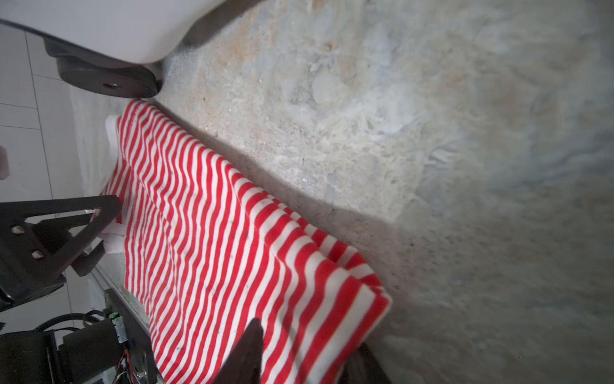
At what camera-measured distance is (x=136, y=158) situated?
0.662 feet

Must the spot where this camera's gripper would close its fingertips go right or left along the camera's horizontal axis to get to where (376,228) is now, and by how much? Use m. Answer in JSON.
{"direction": "right", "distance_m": 0.032}

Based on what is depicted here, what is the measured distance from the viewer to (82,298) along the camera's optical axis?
1.659 feet

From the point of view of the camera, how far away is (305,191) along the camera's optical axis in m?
0.103

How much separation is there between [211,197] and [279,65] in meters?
0.084

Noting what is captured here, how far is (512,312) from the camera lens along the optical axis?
6.2 centimetres

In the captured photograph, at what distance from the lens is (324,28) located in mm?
86

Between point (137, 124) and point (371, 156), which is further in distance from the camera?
point (137, 124)

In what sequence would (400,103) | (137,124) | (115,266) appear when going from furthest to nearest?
(115,266) > (137,124) > (400,103)

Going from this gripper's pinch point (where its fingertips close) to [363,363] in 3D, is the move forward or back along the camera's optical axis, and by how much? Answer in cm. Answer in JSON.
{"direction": "back", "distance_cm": 3.0}

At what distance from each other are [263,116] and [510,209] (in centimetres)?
10.4

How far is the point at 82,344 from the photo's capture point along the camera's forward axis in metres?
0.282

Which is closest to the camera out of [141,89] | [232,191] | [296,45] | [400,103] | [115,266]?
[400,103]

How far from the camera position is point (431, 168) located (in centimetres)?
7.0

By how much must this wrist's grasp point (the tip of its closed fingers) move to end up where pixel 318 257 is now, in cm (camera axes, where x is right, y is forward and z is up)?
(1.0, -0.8, 3.1)

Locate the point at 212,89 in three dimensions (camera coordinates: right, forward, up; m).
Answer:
(-0.053, 0.137, 0.069)

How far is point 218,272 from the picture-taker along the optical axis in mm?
145

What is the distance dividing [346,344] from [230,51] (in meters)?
0.146

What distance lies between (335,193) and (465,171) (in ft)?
0.146

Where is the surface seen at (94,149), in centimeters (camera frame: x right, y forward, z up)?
(-34.4, 36.6, 8.9)

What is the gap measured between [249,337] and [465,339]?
2.85 inches

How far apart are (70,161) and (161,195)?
52.1 cm

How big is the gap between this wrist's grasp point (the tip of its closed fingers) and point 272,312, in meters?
0.017

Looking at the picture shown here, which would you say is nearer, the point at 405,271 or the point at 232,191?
the point at 405,271

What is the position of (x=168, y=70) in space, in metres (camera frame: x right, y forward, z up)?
(-0.101, 0.169, 0.099)

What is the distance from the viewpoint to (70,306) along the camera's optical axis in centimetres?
49.0

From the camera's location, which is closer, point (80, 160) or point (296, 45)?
point (296, 45)
